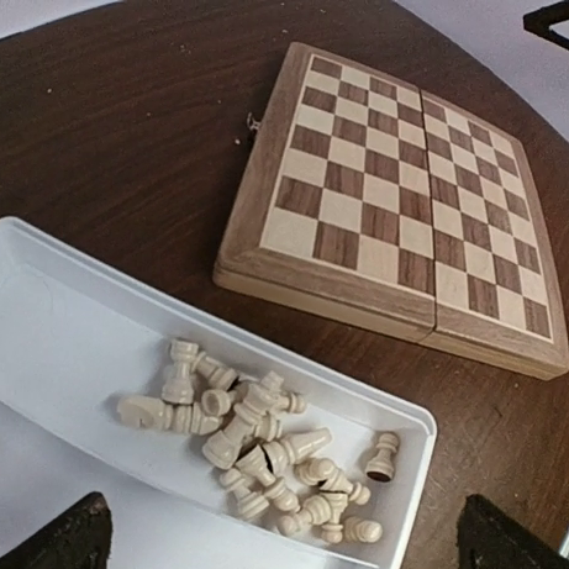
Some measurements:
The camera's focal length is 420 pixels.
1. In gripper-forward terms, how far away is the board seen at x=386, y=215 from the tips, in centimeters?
~22.6cm
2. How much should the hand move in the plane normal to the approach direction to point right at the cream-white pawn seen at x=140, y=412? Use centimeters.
left 7.3cm and down 4.2cm
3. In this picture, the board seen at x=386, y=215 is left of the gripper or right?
right
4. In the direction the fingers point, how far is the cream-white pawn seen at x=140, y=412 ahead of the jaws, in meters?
~0.093m
